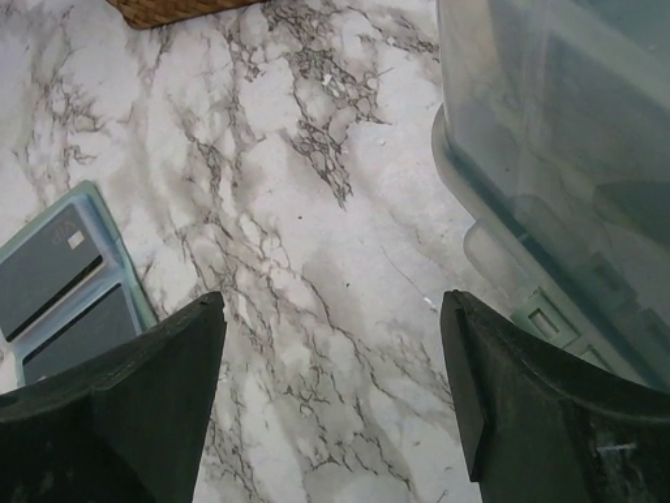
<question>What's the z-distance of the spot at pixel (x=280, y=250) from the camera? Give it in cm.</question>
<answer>The estimated depth of the spot at pixel (x=280, y=250) from the camera is 30.4 centimetres.</answer>
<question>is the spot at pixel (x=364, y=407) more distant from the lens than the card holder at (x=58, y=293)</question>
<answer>no</answer>
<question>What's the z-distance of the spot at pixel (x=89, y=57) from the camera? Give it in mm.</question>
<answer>The spot at pixel (x=89, y=57) sits 421 millimetres from the camera.</answer>
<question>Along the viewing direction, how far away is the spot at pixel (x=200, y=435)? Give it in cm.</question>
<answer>From the lens, the spot at pixel (x=200, y=435) is about 12.8 centimetres away.</answer>
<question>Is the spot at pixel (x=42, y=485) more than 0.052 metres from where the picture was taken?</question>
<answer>yes</answer>
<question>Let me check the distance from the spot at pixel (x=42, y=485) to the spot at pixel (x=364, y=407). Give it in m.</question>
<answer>In the real scene, the spot at pixel (x=42, y=485) and the spot at pixel (x=364, y=407) are separated by 0.206 metres, point to point.</answer>
